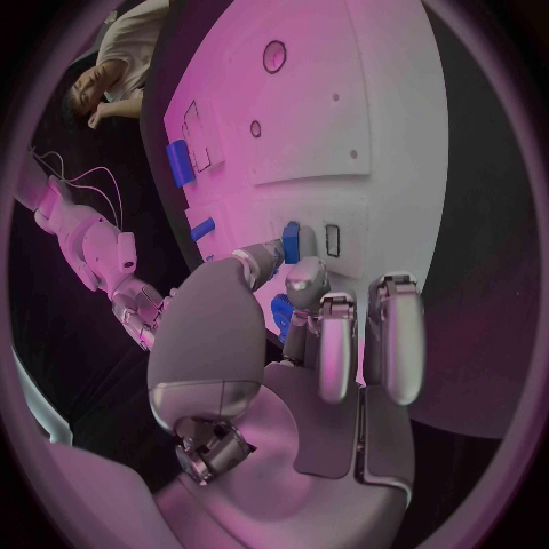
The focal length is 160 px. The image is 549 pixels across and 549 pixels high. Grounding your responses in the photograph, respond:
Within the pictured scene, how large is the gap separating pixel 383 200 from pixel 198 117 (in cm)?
19.6

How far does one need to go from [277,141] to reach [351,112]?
0.06 metres

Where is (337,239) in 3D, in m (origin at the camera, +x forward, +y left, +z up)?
(0.117, -0.048, 0.023)

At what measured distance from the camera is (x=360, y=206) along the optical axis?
95 mm

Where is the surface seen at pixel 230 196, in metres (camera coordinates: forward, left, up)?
(0.186, 0.061, 0.082)

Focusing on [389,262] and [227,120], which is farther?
[227,120]

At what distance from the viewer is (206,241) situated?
0.881ft

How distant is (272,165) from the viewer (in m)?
0.12

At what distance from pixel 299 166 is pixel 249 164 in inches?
2.16

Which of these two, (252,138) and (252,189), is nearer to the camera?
(252,138)

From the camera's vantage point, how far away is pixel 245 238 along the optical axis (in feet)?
0.68

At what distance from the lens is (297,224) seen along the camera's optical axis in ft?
0.43

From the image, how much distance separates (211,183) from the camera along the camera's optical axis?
0.20 m

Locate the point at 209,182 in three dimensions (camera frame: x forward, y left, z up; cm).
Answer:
(20.0, 10.0, 10.9)

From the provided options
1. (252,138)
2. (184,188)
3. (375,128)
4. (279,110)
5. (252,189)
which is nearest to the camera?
(375,128)

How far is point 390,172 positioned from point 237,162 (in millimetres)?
147

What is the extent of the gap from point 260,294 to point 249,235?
0.303ft

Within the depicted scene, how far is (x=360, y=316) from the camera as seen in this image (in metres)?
0.14

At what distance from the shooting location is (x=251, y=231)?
191 mm

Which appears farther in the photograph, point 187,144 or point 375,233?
point 187,144

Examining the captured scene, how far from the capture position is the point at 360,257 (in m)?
0.11

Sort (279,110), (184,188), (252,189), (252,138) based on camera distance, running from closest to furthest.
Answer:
1. (279,110)
2. (252,138)
3. (252,189)
4. (184,188)

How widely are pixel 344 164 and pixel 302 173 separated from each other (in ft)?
0.11
